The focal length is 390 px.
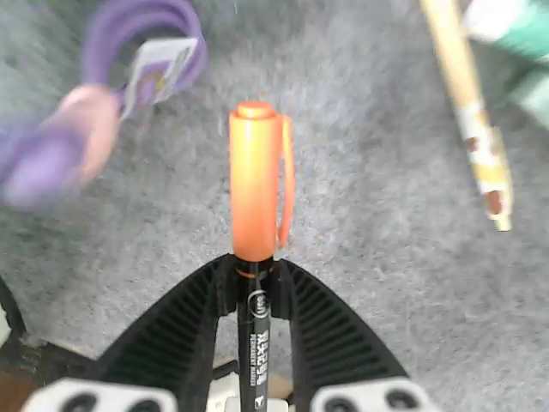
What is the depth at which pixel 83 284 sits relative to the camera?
23.4cm

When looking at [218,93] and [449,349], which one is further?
[449,349]

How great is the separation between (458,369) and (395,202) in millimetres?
131

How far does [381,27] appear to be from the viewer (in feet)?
0.569

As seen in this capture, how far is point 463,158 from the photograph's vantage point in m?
0.200

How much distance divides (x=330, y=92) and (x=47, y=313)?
216 mm

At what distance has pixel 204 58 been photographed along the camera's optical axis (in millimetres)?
180

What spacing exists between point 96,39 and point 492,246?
0.759ft

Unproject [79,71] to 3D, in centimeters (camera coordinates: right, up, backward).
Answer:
(-9.6, 6.4, -18.3)

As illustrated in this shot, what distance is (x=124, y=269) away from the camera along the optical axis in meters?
0.230

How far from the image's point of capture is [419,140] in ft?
0.642

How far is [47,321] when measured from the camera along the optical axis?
9.62 inches

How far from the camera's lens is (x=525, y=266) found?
22.6 cm

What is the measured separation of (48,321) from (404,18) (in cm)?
26.5

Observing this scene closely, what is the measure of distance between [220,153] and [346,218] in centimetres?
7.7

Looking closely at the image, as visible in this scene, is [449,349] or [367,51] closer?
[367,51]

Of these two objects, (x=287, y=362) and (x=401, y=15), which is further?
(x=287, y=362)

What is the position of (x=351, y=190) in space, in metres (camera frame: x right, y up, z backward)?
(0.037, 0.009, -0.207)

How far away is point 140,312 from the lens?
242 mm

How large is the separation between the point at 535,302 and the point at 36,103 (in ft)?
0.981

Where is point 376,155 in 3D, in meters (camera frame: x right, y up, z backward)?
(0.048, 0.026, -0.199)
